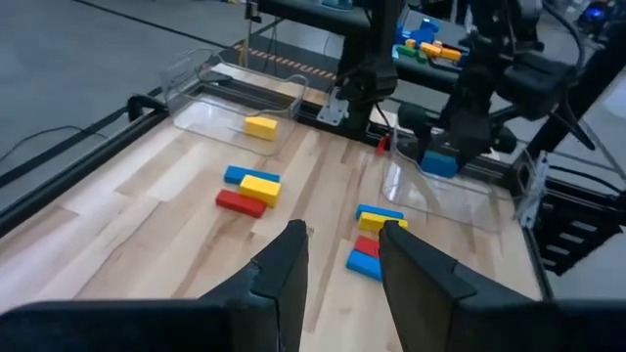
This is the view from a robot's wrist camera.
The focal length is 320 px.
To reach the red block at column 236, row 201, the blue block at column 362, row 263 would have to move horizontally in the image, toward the left.
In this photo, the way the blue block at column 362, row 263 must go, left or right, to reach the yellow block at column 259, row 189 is left.
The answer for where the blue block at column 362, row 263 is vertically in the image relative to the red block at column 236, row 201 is down.
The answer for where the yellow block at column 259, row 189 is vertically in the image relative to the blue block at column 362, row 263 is up.
